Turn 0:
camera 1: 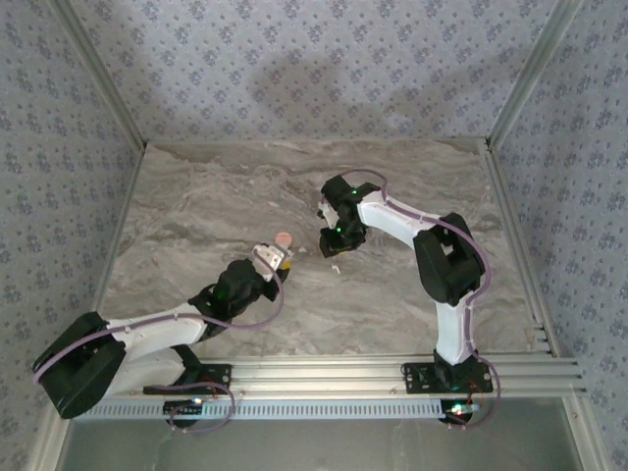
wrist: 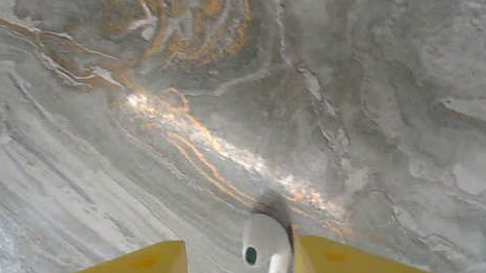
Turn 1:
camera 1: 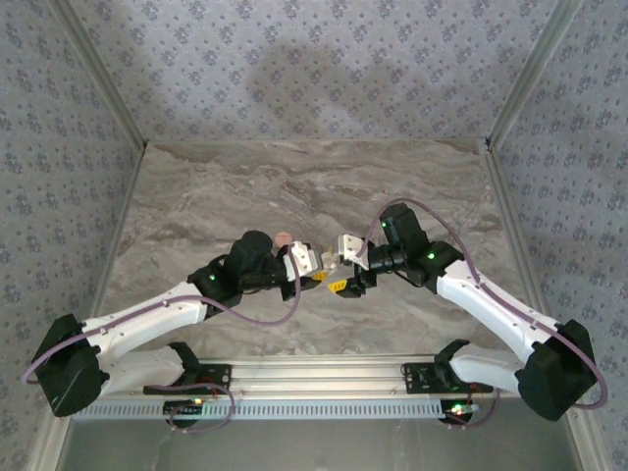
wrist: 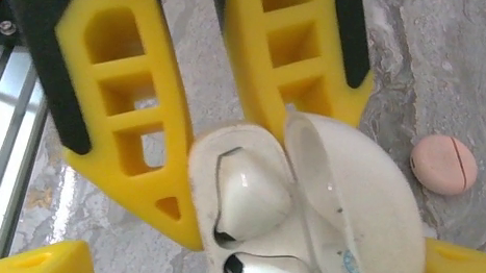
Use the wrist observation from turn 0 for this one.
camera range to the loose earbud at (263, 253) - 4.9 inches
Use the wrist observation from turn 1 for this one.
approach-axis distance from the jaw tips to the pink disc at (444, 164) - 7.5 inches
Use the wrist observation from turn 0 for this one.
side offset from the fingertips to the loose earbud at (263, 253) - Right by 0.3 inches
